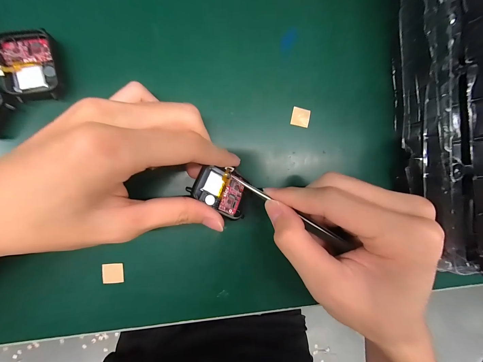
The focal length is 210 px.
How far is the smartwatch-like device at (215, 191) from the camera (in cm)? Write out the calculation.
Endpoints: (187, 187), (241, 218)
Real size ≈ 4.8 cm
Size in the image = √((241 − 187)² + (218 − 187)²) = 62 px
Distance from the camera = focal length × real size / size in the image = 210 × 4.8 / 62 = 16.3 cm
